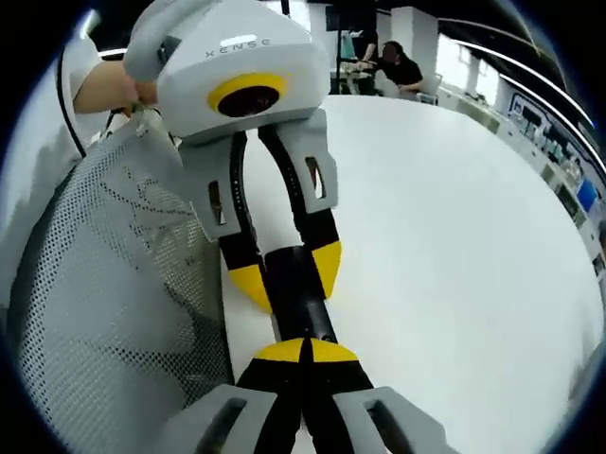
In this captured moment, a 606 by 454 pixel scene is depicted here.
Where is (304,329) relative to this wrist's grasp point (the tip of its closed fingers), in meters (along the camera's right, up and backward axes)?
(-0.011, -0.011, -0.012)

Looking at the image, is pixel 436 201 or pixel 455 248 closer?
pixel 455 248

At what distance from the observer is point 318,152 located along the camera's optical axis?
4.37 inches

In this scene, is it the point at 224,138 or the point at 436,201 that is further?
the point at 436,201

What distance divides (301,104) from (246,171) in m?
0.227

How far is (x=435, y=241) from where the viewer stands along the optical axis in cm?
18.8

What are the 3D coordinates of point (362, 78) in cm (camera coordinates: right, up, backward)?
(58.9, 166.1, -147.3)

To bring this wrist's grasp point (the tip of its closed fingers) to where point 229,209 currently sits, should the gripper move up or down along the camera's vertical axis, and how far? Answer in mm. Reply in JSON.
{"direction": "up", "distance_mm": 75}

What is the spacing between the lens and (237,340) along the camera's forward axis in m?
0.140

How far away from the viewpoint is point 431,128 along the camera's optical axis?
40.9cm

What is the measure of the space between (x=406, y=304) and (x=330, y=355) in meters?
0.099

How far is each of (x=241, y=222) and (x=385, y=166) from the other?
242 millimetres

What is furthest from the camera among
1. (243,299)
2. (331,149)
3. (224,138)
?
(331,149)

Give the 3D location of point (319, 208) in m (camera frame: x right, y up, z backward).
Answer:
(0.010, 0.022, -0.132)

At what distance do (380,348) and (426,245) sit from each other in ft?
0.393

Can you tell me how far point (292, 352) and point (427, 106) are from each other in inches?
39.25

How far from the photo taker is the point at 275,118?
8.9cm

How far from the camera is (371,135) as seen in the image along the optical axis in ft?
1.134

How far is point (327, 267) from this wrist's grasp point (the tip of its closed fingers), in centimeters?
4.3

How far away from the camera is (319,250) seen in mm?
144

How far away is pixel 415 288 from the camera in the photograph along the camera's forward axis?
159 mm

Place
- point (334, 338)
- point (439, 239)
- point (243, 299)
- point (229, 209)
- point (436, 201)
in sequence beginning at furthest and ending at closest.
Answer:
point (436, 201), point (439, 239), point (243, 299), point (334, 338), point (229, 209)

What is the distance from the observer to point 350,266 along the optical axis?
177 millimetres

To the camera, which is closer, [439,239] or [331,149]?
[439,239]

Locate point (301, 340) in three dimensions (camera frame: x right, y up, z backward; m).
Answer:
(-0.002, -0.057, -0.104)

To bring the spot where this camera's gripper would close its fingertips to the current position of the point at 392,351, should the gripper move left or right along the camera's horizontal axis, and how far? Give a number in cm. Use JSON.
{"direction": "right", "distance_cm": 5.8}

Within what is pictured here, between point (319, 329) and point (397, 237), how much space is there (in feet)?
0.404
